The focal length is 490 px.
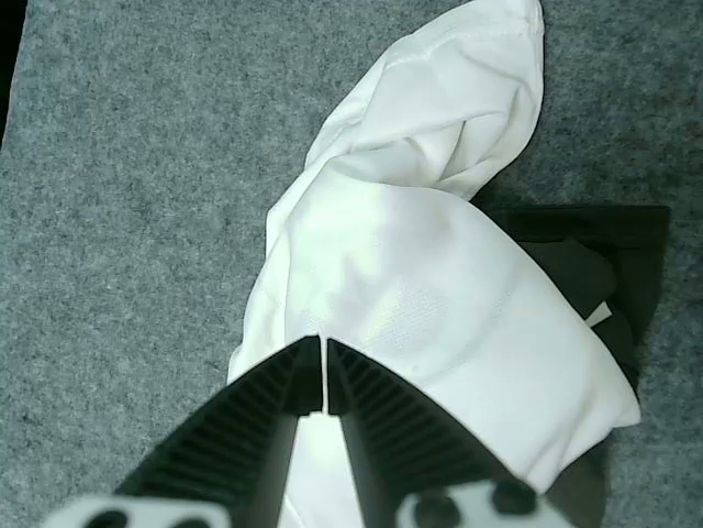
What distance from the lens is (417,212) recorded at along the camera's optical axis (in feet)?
0.655

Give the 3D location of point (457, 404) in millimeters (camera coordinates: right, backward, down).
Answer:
(39, -181, 51)

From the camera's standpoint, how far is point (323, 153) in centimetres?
23.1

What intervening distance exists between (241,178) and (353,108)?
0.232 ft

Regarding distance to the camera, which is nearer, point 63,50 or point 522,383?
point 522,383

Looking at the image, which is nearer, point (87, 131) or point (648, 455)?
point (648, 455)

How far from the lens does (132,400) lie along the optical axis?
0.288 m

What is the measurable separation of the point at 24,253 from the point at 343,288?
214 millimetres

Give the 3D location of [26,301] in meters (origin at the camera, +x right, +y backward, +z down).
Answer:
(-0.194, -0.299, 0.022)

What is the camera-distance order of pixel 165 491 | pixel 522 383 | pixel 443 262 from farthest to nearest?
pixel 443 262, pixel 522 383, pixel 165 491

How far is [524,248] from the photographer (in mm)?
200

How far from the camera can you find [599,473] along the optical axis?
0.232 metres

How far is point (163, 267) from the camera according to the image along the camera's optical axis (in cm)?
27.8

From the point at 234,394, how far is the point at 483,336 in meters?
0.110

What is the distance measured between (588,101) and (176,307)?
23.2 centimetres

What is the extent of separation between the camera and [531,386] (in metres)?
0.176

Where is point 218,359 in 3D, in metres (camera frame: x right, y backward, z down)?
(-0.073, -0.275, 0.052)

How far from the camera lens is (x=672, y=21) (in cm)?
21.1

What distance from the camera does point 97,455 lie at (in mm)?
295

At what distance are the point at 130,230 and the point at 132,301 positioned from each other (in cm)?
4.1

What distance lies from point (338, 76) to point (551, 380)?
0.557ft

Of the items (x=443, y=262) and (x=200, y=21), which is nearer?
(x=443, y=262)

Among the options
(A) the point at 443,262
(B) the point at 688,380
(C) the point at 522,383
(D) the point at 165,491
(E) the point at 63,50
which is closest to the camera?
(D) the point at 165,491
